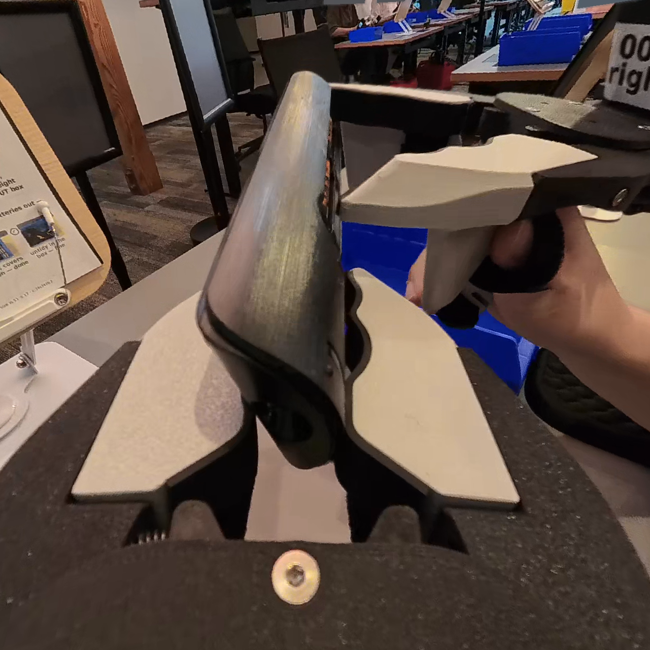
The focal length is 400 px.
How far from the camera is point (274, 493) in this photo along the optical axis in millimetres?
353

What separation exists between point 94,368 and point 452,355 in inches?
19.50

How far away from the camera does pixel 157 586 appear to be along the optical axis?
0.161 feet

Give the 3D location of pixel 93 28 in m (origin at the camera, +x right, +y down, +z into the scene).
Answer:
(-1.431, -1.830, 2.236)

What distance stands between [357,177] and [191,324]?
0.154m

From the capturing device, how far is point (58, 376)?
46.6 cm

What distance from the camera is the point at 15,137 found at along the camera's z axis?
0.332 metres

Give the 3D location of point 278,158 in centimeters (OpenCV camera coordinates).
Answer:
(-1.2, -4.3, 9.8)

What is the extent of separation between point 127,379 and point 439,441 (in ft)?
0.206

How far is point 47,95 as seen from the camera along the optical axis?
2.337ft

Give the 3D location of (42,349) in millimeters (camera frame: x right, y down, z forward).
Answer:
(-375, 31, 505)

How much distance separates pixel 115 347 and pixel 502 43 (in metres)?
1.903

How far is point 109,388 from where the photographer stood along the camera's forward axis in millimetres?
79

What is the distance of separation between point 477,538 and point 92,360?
0.537 meters

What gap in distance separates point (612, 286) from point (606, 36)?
2.511 feet

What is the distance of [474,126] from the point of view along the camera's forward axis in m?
0.195

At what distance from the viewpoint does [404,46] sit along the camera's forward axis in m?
3.812

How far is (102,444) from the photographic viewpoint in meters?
0.068
